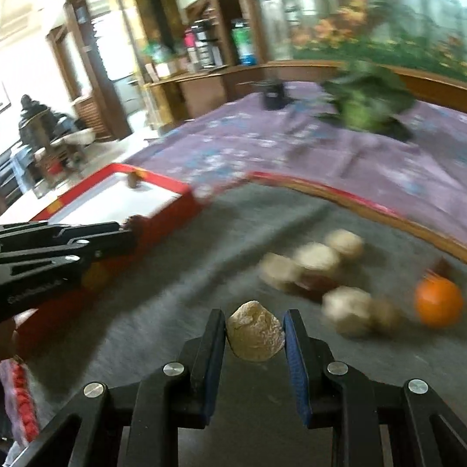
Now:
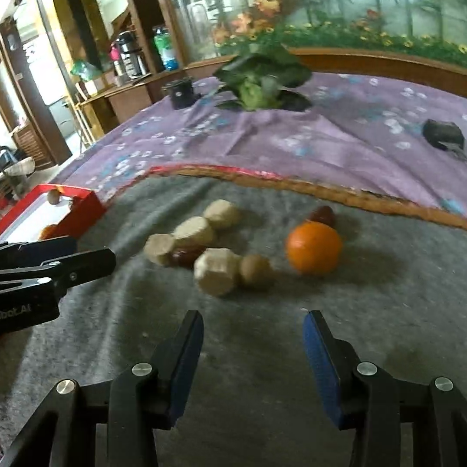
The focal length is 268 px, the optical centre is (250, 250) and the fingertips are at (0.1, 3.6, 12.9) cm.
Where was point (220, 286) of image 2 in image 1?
[356, 329]
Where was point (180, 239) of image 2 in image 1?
[307, 267]
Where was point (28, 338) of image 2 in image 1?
[101, 340]
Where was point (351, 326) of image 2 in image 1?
[453, 378]
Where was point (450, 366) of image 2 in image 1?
out of view
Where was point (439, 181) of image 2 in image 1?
out of view
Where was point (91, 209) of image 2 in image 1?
[183, 204]
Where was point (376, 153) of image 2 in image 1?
out of view
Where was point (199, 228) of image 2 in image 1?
[326, 259]
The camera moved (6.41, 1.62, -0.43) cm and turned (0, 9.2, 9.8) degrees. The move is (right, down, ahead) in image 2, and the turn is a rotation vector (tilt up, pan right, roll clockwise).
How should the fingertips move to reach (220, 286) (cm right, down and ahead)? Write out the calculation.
Match in image 1: (356, 329)
Lens distortion: too large to triangulate
Estimated depth ≈ 16.9 cm
Right of the camera = (x − centre x) × depth / focal length = (220 − 250) × 16.9 / 268 = -1.9 cm
Down from the camera = (y − centre y) × depth / focal length = (286 − 250) × 16.9 / 268 = 2.3 cm
Offset = (right, down, depth) − fingertips = (-1.9, 2.3, 16.9) − (0.1, 3.6, 12.9) = (-2.0, -1.3, 4.0) cm
Between the fingers? no
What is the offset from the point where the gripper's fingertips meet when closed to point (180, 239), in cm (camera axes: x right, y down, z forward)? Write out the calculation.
Match in image 1: (307, 267)
Lens distortion: small
With the camera's turn undone = (307, 267) rotated by (0, -9.2, -9.8) degrees = (265, 261)
Parallax in x = 265 − 180 = 85 px
Pixels from centre = 265 − 250 = 15 px
Depth = (focal length × move right − pixels from centre × move ahead) / parallax = (268 × 6.41 − 15 × (-0.43)) / 85 = (1717.88 − (-6.45)) / 85 = 1724.33 / 85 = 20.3 cm
Right of the camera = (x − centre x) × depth / focal length = (180 − 250) × 20.3 / 268 = -5.3 cm
Down from the camera = (y − centre y) × depth / focal length = (239 − 250) × 20.3 / 268 = -0.8 cm
Offset = (right, down, depth) − fingertips = (-5.3, -0.8, 20.3) − (0.1, 3.6, 12.9) = (-5.4, -4.4, 7.4) cm
Between the fingers? no
